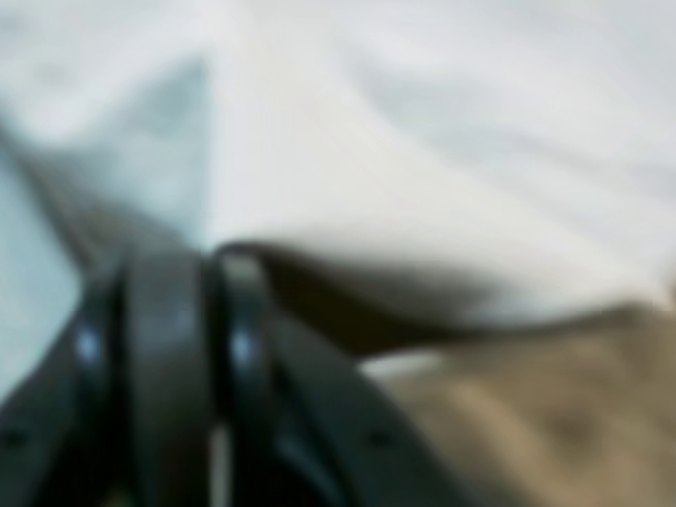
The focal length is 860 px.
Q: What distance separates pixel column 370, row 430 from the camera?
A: 8.5 cm
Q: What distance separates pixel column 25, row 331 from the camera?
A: 17.4 cm
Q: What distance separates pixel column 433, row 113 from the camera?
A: 20.7 cm
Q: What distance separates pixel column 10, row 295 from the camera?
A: 17.5 cm
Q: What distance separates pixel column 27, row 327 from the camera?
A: 17.4 cm
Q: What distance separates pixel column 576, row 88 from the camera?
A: 21.9 cm
